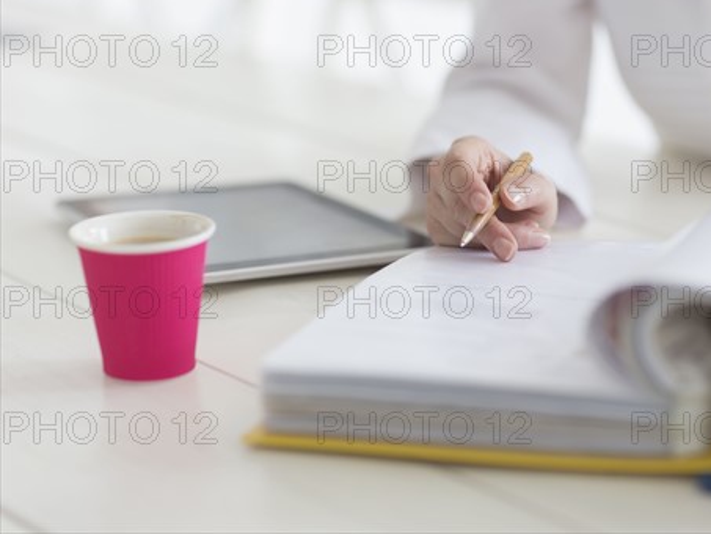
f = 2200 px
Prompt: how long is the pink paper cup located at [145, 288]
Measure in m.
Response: I make the pink paper cup located at [145, 288] about 0.09 metres.

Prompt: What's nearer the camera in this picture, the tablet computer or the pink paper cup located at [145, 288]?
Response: The pink paper cup sits closer.

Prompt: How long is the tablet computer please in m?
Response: Somewhere around 0.23 metres.

